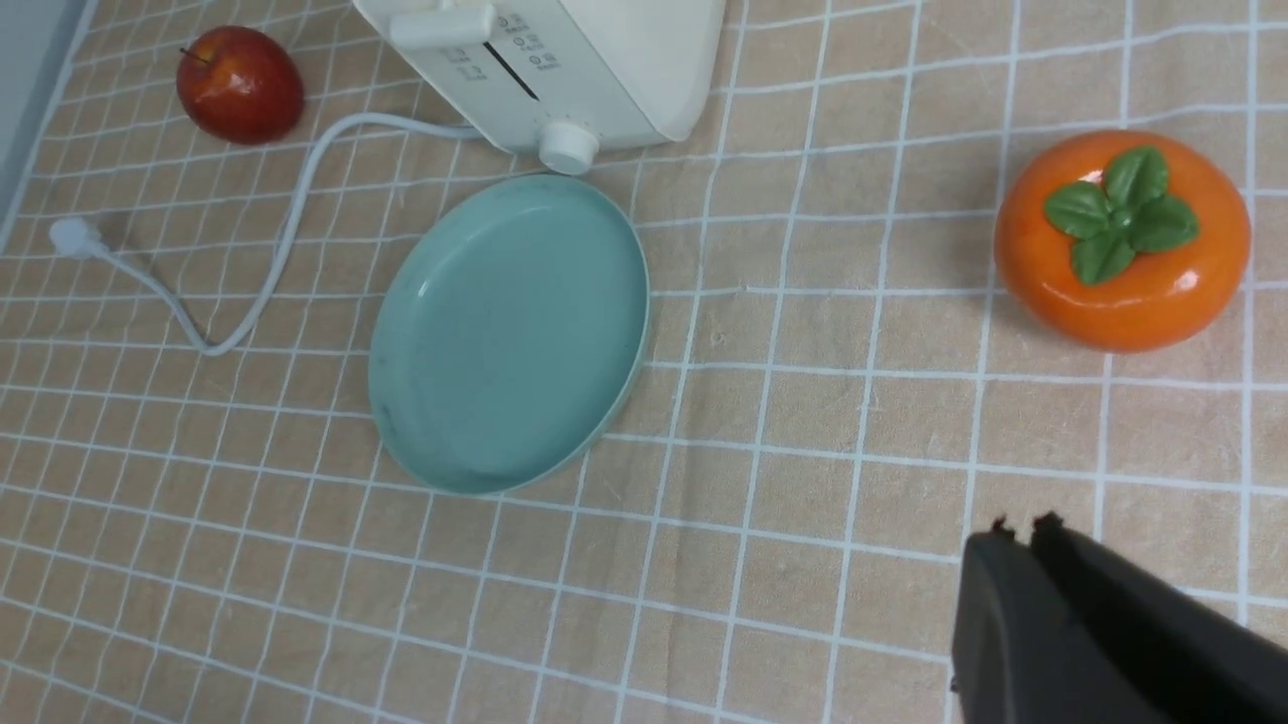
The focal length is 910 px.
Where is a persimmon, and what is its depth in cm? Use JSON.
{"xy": [1124, 227], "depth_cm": 33.4}
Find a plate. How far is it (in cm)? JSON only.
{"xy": [511, 320], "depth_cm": 51.3}
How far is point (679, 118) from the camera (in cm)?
46.8
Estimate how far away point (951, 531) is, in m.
0.380
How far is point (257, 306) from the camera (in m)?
0.643
